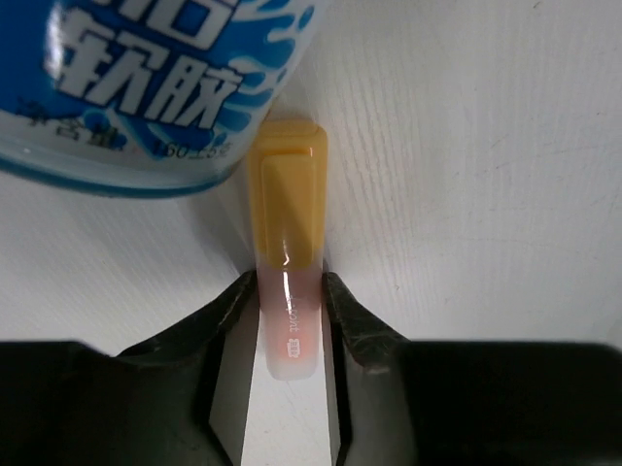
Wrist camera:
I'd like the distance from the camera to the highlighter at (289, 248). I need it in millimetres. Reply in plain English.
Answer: Its depth is about 121 mm.
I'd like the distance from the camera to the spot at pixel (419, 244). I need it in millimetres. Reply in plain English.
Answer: Its depth is about 142 mm.
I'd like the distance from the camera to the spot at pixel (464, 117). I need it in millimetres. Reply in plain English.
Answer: Its depth is about 112 mm.
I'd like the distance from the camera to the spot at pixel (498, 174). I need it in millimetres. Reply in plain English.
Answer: Its depth is about 125 mm.
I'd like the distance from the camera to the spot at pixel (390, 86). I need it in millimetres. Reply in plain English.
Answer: Its depth is about 105 mm.
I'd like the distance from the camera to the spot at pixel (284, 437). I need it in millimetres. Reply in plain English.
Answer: Its depth is about 230 mm.
